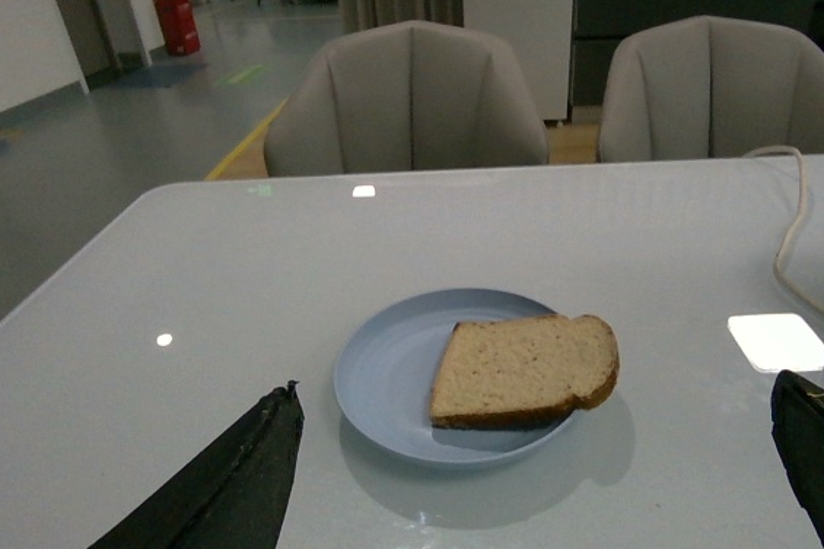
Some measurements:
Operator: Measured only along the gripper's pointing direction, how far away from the fingertips is the plate at <387, 364>?
A: 0.180 metres
B: 0.111 metres
C: 0.474 metres
D: 0.292 metres
Robot: D
Operator: What distance separates the bread slice at <511, 374> from the camera?
A: 0.429 metres
B: 0.289 metres
C: 0.195 metres
Robot: A
Operator: Can you confirm the plate at <387, 364> lies to the right of the end effector?
A: No
B: Yes
Robot: A
